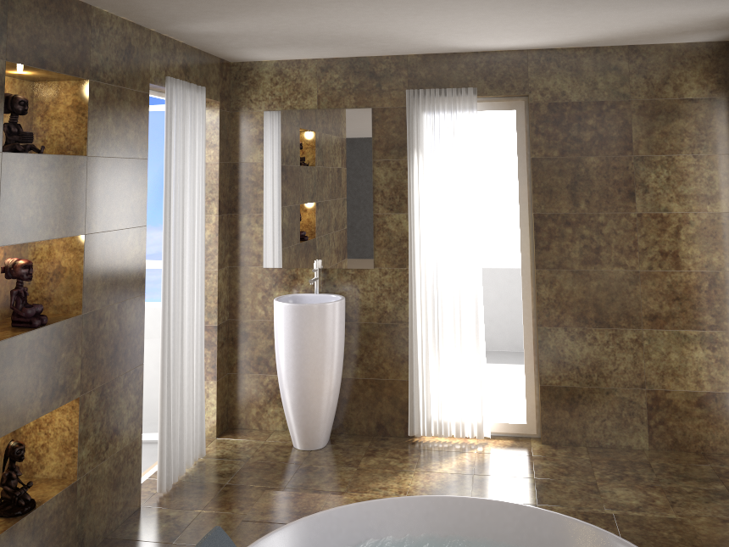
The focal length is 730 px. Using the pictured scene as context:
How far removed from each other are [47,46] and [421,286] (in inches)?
110

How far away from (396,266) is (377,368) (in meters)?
0.67

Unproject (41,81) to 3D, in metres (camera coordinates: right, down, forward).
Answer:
(-1.54, -0.89, 3.37)

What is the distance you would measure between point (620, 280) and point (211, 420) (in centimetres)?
278

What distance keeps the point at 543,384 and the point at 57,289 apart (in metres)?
2.97

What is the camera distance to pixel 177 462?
174 inches

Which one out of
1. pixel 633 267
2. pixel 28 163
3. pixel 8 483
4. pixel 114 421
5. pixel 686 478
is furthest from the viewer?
pixel 633 267

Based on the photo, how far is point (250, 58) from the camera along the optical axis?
4.86 metres

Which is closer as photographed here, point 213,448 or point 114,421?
point 114,421

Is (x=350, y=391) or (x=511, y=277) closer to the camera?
(x=350, y=391)

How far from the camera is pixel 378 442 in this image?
504cm

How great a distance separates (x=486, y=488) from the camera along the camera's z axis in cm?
432

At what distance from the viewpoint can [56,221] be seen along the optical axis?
3.20 meters

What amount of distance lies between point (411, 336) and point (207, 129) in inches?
75.9

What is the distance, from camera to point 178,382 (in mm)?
4390

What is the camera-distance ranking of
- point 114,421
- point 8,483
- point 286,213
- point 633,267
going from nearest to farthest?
point 8,483, point 114,421, point 633,267, point 286,213

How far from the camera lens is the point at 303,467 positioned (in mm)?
4650

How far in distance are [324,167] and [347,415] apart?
163 centimetres

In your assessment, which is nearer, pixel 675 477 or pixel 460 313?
pixel 675 477

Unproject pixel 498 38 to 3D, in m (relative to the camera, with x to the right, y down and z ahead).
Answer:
(0.82, -1.39, 4.24)

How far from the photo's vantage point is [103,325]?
3.66 meters

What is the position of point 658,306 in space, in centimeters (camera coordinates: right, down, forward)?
(182, 19, 470)

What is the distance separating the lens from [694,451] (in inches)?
188
